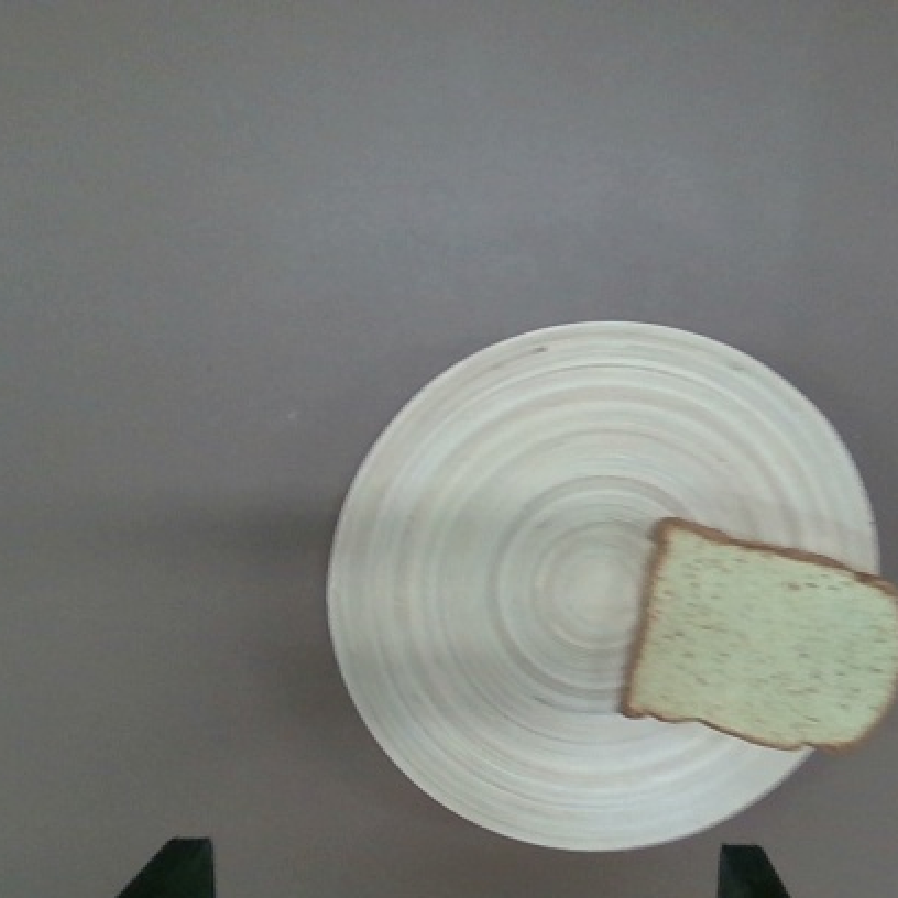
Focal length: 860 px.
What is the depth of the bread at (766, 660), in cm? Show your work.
True size ≈ 10.9 cm
Edge pixels: (750, 739), (791, 550)
Size in pixels = √((791 − 750)² + (739 − 550)²) = 193 px
Distance = focal length × true size ÷ size in pixels = 860 × 10.9 ÷ 193 = 48.6 cm
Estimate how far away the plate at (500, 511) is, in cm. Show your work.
True size ≈ 29.8 cm
Edge pixels: (497, 832), (687, 332)
Size in pixels = √((687 − 497)² + (832 − 332)²) = 535 px
Distance = focal length × true size ÷ size in pixels = 860 × 29.8 ÷ 535 = 47.9 cm
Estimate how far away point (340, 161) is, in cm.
44.3
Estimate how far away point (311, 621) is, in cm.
49.7
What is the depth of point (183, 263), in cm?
44.9
